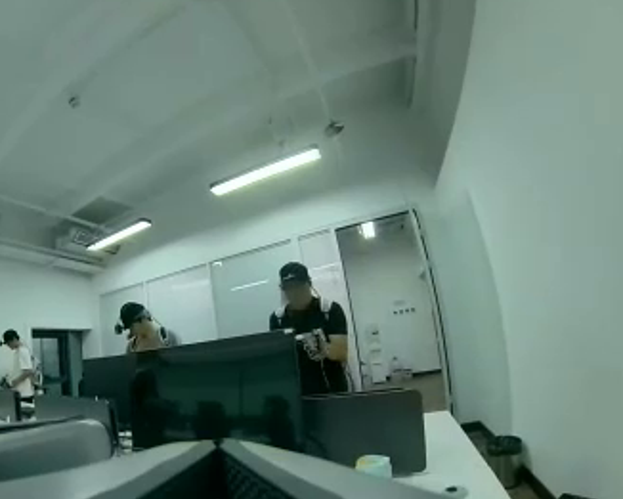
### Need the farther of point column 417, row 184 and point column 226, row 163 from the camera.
point column 226, row 163

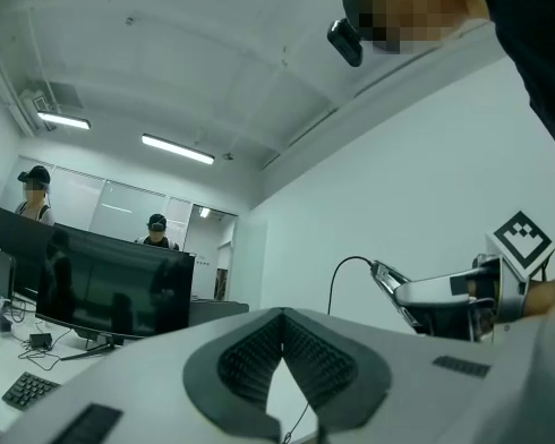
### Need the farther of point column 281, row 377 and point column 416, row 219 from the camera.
point column 416, row 219

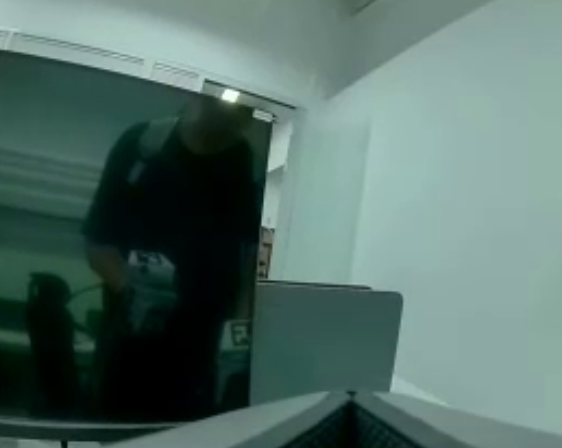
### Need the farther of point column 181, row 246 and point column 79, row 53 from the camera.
point column 79, row 53

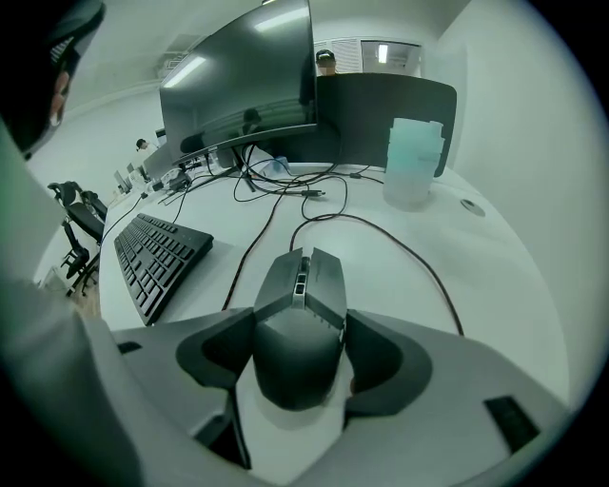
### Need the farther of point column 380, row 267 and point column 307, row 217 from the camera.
point column 307, row 217

